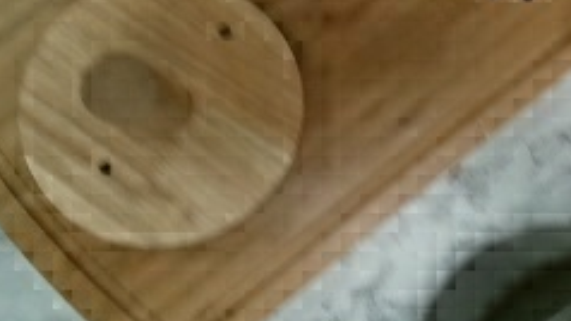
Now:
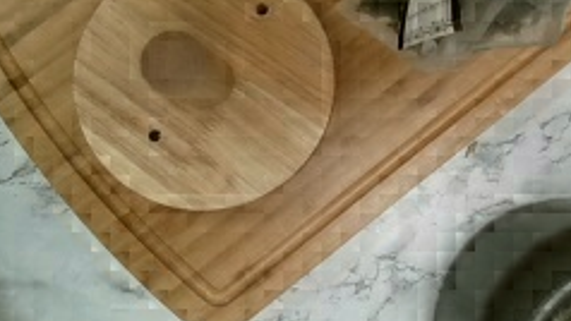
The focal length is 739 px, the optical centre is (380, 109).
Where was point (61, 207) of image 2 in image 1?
[6, 245]
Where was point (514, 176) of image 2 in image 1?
[502, 202]
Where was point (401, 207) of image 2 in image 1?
[379, 238]
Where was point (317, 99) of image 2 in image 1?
[284, 124]
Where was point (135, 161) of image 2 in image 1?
[86, 197]
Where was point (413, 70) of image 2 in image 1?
[394, 89]
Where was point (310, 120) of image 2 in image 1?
[276, 148]
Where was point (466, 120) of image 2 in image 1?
[448, 144]
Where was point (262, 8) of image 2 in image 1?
[224, 28]
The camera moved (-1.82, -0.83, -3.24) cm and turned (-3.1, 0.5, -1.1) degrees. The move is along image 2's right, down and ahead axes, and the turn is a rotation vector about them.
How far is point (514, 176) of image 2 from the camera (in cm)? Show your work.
Match in image 1: (502, 202)
Lens distortion: small
Corrected for the turn = (502, 202) rotated by (3.1, -0.5, 1.1) degrees = (493, 164)
Shift in x = 493 - 514 = -21 px
Pixels from centre = 493 - 380 = 113 px
Depth = (focal length · move right - pixels from centre · move ahead) / shift = (739 · (-1.82) - 113 · (-3.24)) / (-21) = (-1344.98 - (-366.12)) / (-21) = -978.86 / (-21) = 46.6 cm
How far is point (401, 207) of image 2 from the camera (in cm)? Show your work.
Match in image 1: (379, 238)
Lens distortion: small
Corrected for the turn = (379, 238) rotated by (3.1, -0.5, 1.1) degrees = (371, 197)
Shift in x = 371 - 401 = -30 px
Pixels from centre = 371 - 380 = -9 px
Depth = (focal length · move right - pixels from centre · move ahead) / shift = (739 · (-1.82) - (-9) · (-3.24)) / (-30) = (-1344.98 - 29.16) / (-30) = -1374.14 / (-30) = 45.8 cm
